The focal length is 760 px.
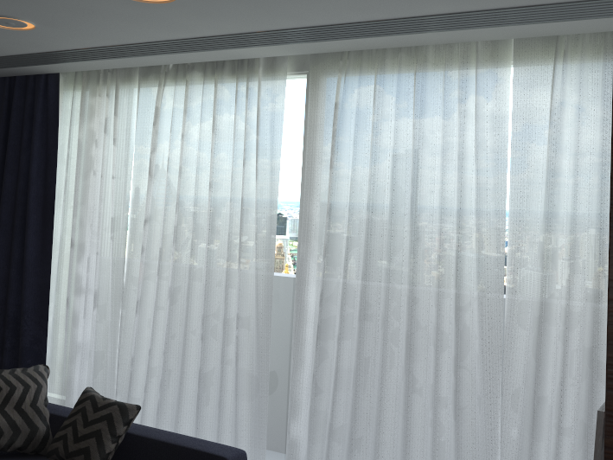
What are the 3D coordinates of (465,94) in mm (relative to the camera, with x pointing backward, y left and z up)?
(-3749, -781, 666)

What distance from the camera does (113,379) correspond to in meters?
4.88

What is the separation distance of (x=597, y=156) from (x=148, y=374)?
9.40ft

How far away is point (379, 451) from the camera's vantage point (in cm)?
395

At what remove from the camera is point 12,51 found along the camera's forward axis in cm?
445

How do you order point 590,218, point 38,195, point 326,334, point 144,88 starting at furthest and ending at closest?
point 38,195
point 144,88
point 326,334
point 590,218

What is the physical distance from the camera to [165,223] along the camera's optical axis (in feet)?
15.5

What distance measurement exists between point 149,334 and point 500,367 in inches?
86.2

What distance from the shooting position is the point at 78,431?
3.94 metres

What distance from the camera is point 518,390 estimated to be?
367cm

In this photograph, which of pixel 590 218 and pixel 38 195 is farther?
pixel 38 195

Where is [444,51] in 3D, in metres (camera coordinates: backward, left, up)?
(-3.83, -0.70, 0.90)

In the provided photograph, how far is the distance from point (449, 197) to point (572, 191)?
0.58 m

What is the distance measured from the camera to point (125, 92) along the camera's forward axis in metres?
4.92

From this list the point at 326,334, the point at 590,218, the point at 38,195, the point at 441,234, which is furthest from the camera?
the point at 38,195

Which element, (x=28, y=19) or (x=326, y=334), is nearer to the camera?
(x=28, y=19)

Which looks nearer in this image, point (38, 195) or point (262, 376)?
point (262, 376)

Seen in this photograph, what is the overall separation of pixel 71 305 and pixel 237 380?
1.37 meters

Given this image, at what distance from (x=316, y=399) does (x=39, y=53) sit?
101 inches

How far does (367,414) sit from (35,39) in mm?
2692

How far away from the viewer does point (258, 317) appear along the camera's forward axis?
4.38m

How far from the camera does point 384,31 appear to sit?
141 inches

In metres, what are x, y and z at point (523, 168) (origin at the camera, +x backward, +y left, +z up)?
(-3.64, -1.02, 0.29)
